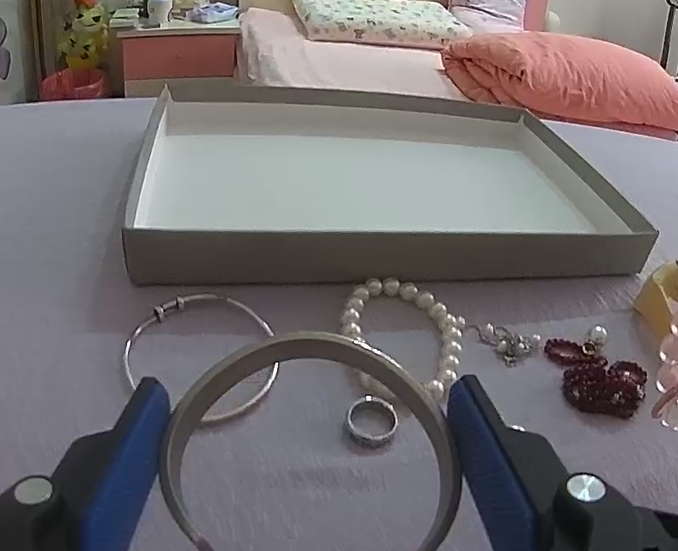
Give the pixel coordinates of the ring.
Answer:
[371, 432]

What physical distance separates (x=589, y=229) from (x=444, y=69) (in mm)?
1455

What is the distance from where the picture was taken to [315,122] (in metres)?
0.425

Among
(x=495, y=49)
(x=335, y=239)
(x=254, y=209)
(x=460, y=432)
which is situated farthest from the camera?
(x=495, y=49)

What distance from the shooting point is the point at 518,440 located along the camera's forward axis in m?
0.087

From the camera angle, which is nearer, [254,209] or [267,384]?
[267,384]

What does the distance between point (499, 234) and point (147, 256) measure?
0.601 ft

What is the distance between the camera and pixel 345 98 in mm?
427

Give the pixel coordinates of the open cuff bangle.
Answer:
(305, 358)

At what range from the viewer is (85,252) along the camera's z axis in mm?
270

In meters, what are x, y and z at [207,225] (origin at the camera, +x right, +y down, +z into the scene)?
(-0.078, -0.029, 0.303)

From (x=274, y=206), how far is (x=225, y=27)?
1.729m

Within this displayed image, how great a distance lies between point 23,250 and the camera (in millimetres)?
263

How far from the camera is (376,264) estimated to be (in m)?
0.272

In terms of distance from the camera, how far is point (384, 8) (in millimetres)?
1895

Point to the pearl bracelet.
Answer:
(447, 331)

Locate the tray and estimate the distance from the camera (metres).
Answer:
(382, 256), 0.270 metres

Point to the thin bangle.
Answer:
[160,333]

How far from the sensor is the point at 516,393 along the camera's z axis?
234mm

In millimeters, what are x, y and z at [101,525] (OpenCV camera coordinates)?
(-36, 39, 69)

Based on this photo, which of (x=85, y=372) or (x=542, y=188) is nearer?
(x=85, y=372)

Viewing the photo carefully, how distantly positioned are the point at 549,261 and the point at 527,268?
1.5 centimetres
